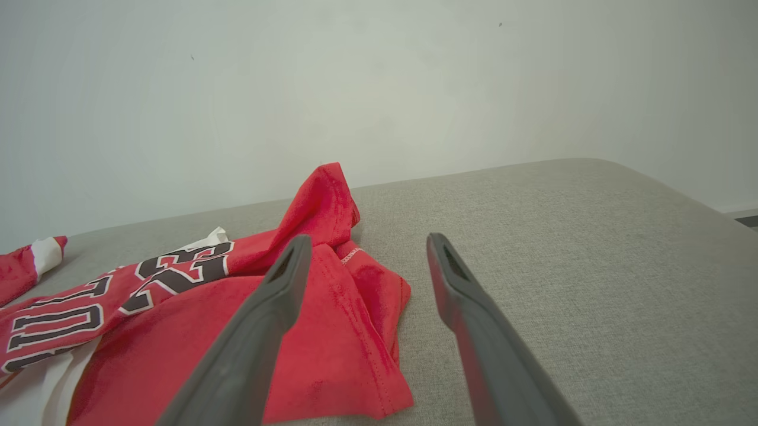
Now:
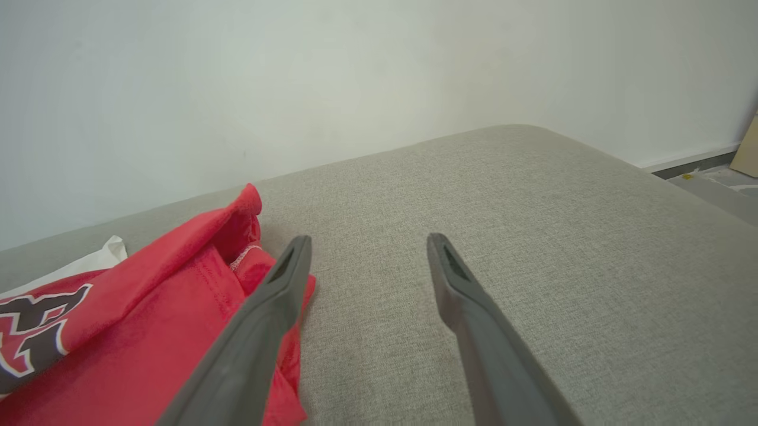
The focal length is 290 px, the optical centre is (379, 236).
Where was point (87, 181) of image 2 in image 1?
[183, 175]
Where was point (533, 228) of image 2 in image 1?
[619, 265]
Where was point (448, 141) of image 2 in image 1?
[522, 170]
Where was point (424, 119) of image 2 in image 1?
[493, 144]
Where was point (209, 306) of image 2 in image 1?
[325, 299]
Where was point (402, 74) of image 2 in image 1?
[477, 101]
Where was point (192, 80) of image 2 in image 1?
[286, 96]
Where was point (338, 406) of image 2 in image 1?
[436, 402]
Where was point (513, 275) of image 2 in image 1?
[600, 307]
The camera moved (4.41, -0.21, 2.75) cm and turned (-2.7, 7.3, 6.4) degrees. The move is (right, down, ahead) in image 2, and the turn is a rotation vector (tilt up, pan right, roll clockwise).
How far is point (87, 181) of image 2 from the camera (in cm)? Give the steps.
Same point in image 1: (183, 175)
Lens distortion: too large to triangulate
Estimated depth ~ 55.9 cm
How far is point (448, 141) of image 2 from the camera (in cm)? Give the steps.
Same point in image 1: (522, 170)
Lens distortion: small
Corrected for the turn = (522, 170) rotated by (2.7, -7.3, -6.4) degrees = (472, 146)
Disparity in x = 472 - 448 = 24 px
Pixels from centre = 472 - 379 = 93 px
Depth = (focal length * move right - pixels from centre * move ahead) / disparity = (290 * 4.41 - 93 * 2.75) / 24 = (1278.9 - 255.75) / 24 = 1023.15 / 24 = 42.6 cm
